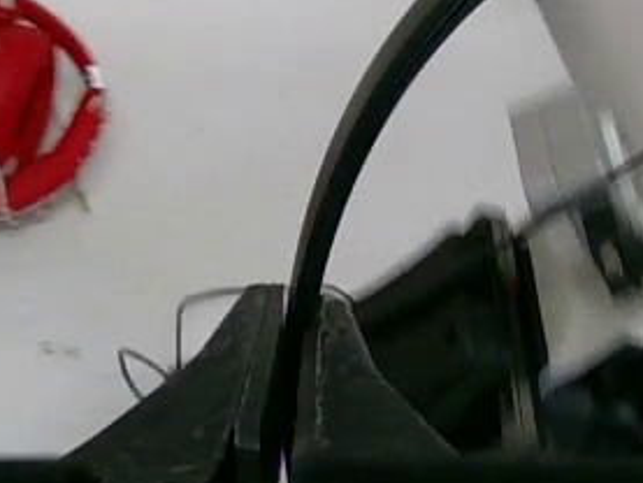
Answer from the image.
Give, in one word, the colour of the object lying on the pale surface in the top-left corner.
Red
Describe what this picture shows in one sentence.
Two dark gripper jaws close around a curved black strip above a white surface, with a rounded red object at the top left and blurry dark and grey items on the right.
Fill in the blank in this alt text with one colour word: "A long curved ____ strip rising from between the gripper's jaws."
Black
Find the distance between pixel (203, 198) and the camera. In cm, please. Return JSON.
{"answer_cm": 61.7}
